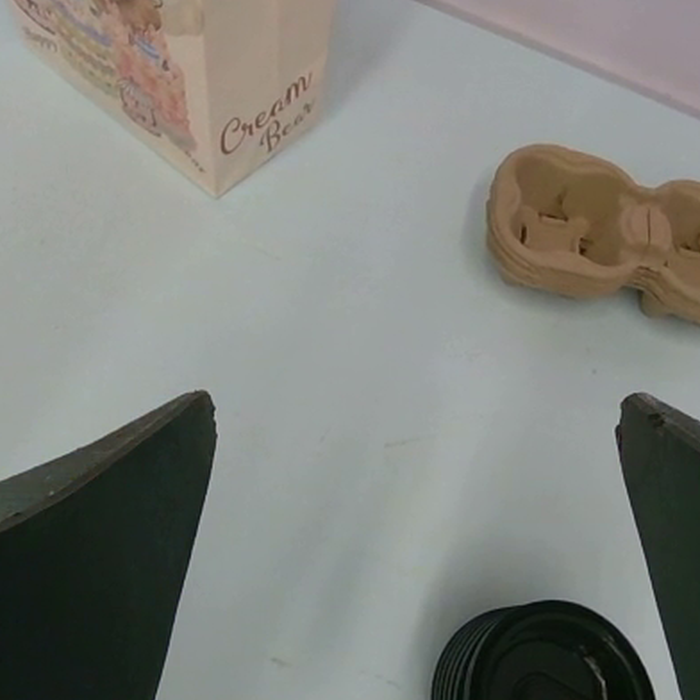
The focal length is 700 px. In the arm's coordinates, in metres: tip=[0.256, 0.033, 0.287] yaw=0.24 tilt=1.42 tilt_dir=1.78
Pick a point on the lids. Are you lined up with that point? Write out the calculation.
Lids: at (547, 690)
Going straight down, the gripper lands at: (326, 605)
Gap right in the picture ≈ 0.096 m
Gap up in the picture ≈ -0.044 m
Picture right, in the arm's axes = (cos(yaw), sin(yaw)) = (cos(0.24), sin(0.24)) = (0.971, 0.238)
Picture up, in the arm's axes = (-sin(yaw), cos(yaw)) = (-0.238, 0.971)
Move = gap right · picture right + gap up · picture up = 0.096 · (0.971, 0.238) + (-0.044) · (-0.238, 0.971) = (0.104, -0.020) m
New position = tip + move = (0.256, 0.033) + (0.104, -0.020) = (0.360, 0.013) m
Distance to move = √(0.104² + (-0.020)²) = 0.106 m
Lined up (within 0.02 m)? 0.106 ≥ 0.02, so no
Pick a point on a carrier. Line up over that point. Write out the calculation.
Carrier: at (636, 238)
Going straight down, the gripper lands at: (326, 605)
Gap right in the picture ≈ 0.185 m
Gap up in the picture ≈ 0.225 m
Picture right, in the arm's axes = (cos(yaw), sin(yaw)) = (cos(0.24), sin(0.24)) = (0.971, 0.238)
Picture up, in the arm's axes = (-sin(yaw), cos(yaw)) = (-0.238, 0.971)
Move = gap right · picture right + gap up · picture up = 0.185 · (0.971, 0.238) + 0.225 · (-0.238, 0.971) = (0.126, 0.263) m
New position = tip + move = (0.256, 0.033) + (0.126, 0.263) = (0.382, 0.296) m
Distance to move = √(0.126² + 0.263²) = 0.292 m
Already lined up (within 0.02 m)? 0.292 ≥ 0.02, so no
